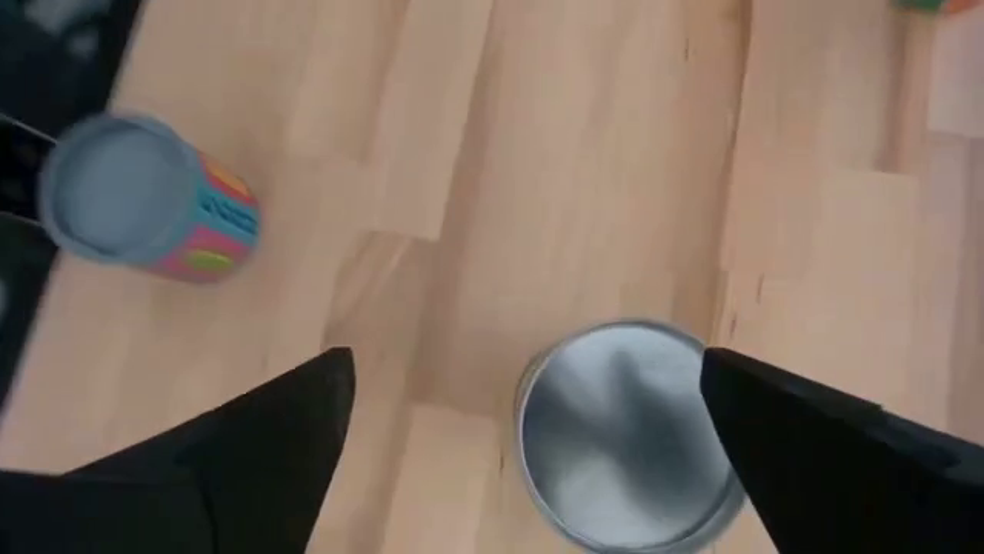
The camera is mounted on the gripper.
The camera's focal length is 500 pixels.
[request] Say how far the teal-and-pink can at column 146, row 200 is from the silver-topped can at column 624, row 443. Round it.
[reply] In the real scene, the teal-and-pink can at column 146, row 200 and the silver-topped can at column 624, row 443 are separated by 21 centimeters, point to point.
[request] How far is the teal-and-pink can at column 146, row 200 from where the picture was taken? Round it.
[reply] The distance between the camera and the teal-and-pink can at column 146, row 200 comes out to 21 centimeters.
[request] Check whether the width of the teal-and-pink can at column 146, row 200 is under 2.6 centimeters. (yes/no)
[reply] No.
